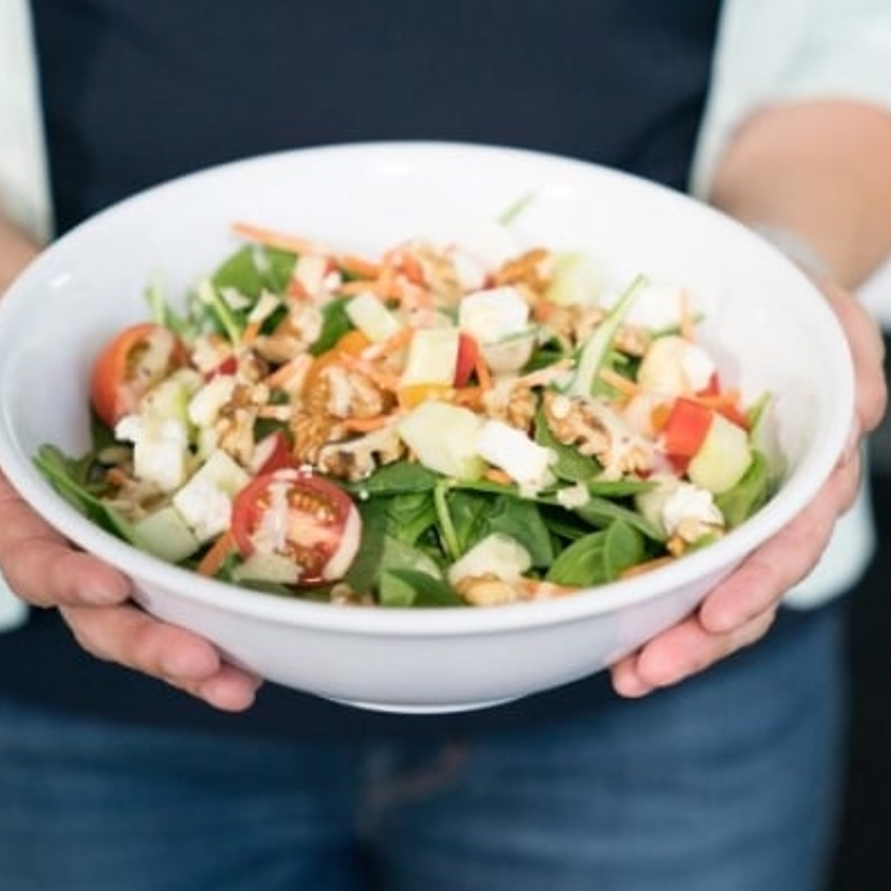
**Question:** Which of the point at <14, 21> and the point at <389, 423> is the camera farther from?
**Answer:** The point at <14, 21>

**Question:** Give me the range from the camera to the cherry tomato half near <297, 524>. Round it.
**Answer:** 78 centimetres

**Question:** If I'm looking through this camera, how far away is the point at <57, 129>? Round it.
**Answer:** 97 centimetres

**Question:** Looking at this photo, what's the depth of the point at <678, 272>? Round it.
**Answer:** 89 centimetres

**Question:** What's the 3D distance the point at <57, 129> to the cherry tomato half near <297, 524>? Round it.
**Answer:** 25 centimetres

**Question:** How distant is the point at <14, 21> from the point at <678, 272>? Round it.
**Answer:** 25 centimetres

